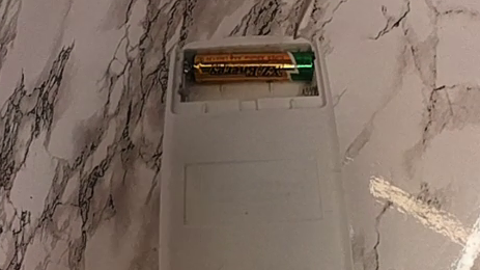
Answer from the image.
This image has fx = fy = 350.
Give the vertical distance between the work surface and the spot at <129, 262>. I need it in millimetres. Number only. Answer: 0
